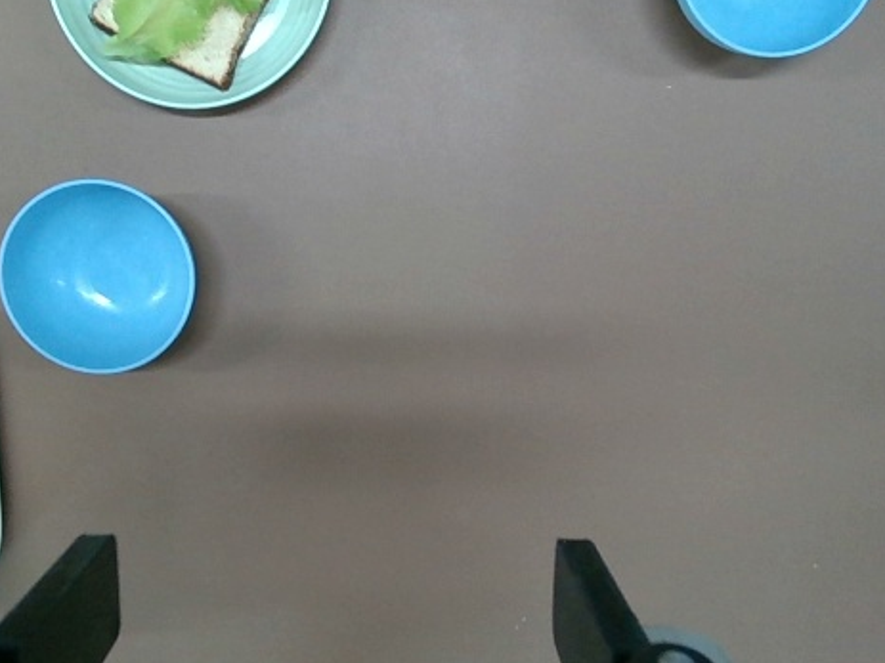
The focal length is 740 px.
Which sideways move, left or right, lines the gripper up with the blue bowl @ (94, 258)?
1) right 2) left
2

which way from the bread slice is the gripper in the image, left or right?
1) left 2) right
2

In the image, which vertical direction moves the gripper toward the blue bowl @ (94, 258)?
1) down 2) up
2

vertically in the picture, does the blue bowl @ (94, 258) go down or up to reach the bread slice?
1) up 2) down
1

